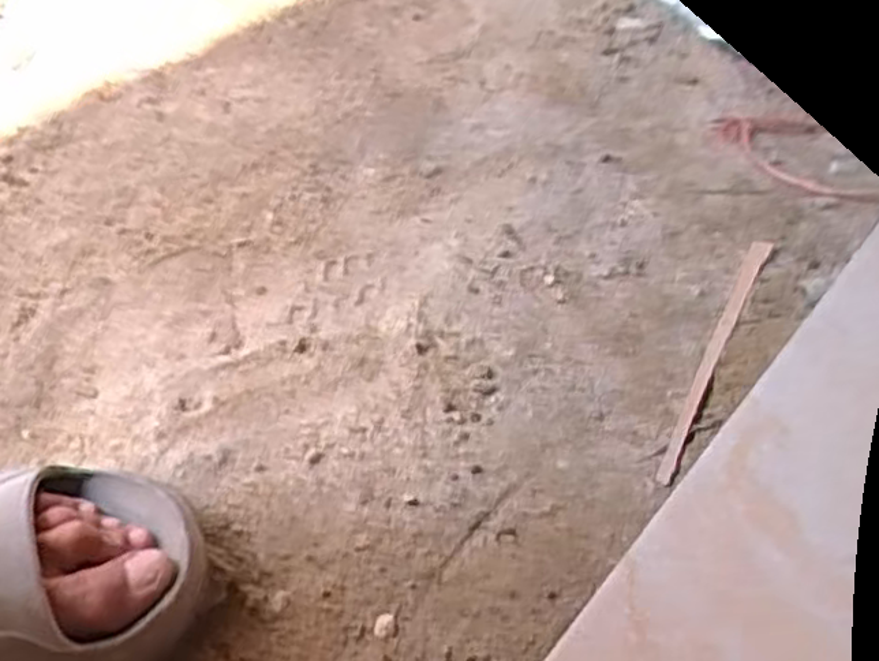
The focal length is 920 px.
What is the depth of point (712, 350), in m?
0.560
